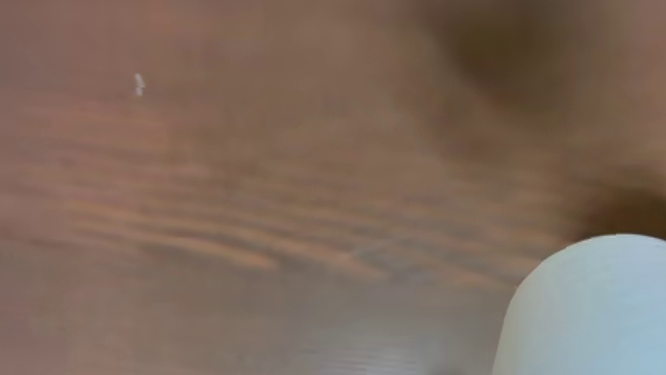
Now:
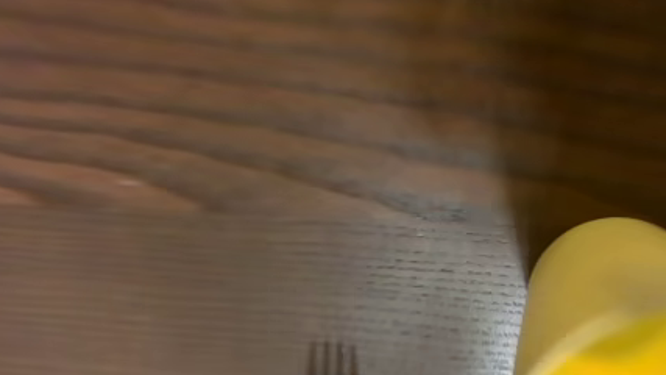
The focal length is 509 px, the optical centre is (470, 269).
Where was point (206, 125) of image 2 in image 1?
[399, 227]
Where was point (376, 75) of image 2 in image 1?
[498, 208]
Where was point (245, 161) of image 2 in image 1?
[417, 248]
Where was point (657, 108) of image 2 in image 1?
[641, 233]
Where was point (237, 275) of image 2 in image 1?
[395, 318]
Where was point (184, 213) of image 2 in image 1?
[372, 277]
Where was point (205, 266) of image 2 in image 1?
[375, 311]
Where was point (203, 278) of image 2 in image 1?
[372, 320]
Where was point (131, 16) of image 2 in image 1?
[374, 170]
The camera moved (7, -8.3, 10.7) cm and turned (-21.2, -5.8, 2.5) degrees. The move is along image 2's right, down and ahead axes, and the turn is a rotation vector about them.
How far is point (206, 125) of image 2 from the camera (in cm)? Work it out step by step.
In image 1: (399, 227)
Lens distortion: small
Without the rotation = (399, 227) rotated by (21.2, 5.8, -2.5) degrees = (440, 26)
Shift in x = 440 − 206 = 234 px
Pixels from centre = 440 − 470 = -30 px
Depth = (focal length × move right − pixels from centre × move ahead) / shift = (509 × 7 − (-30) × 10.7) / 234 = (3563 − (-321)) / 234 = 3884 / 234 = 16.6 cm
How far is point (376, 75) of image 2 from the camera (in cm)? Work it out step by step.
In image 1: (498, 208)
Lens distortion: small
Without the rotation = (498, 208) rotated by (21.2, 5.8, -2.5) degrees = (550, -7)
Shift in x = 550 − 376 = 174 px
Pixels from centre = 550 − 470 = 80 px
Depth = (focal length × move right − pixels from centre × move ahead) / shift = (509 × 7 − 80 × 10.7) / 174 = (3563 − 856) / 174 = 2707 / 174 = 15.6 cm
